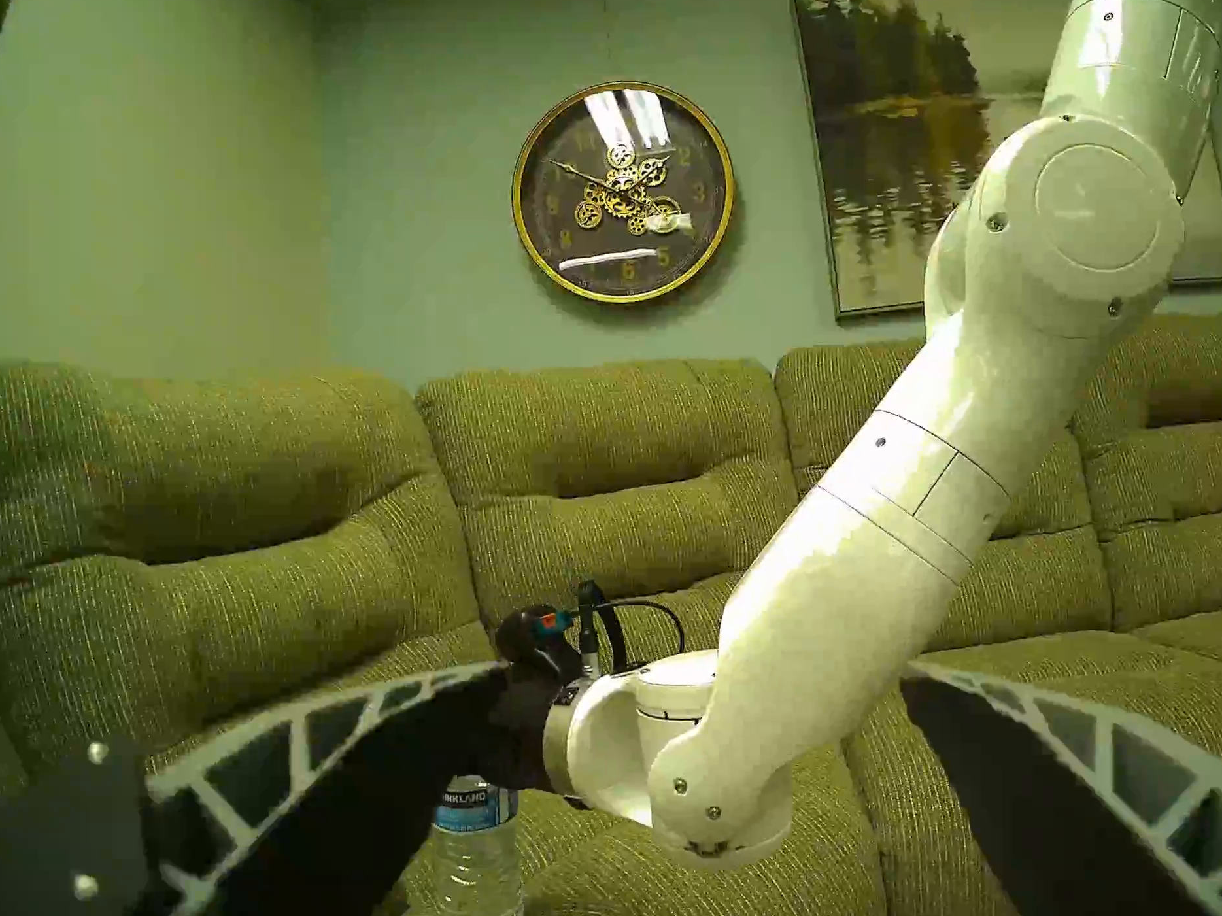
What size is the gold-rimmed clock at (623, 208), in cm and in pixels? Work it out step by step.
True span ≈ 59.8 cm
Endpoints: (623, 82), (623, 303)
Span in pixels = 303 - 82 = 221 px
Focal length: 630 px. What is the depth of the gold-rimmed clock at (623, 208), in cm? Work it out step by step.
Distance from the camera = focal length · true span / span in pixels = 630 · 59.8 / 221 = 170.5 cm
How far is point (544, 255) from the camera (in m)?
1.67
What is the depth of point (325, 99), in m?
1.72
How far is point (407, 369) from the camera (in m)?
1.78
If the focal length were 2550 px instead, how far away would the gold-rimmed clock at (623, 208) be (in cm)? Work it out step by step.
Distance from the camera = focal length · true span / span in pixels = 2550 · 59.8 / 221 = 690.0 cm
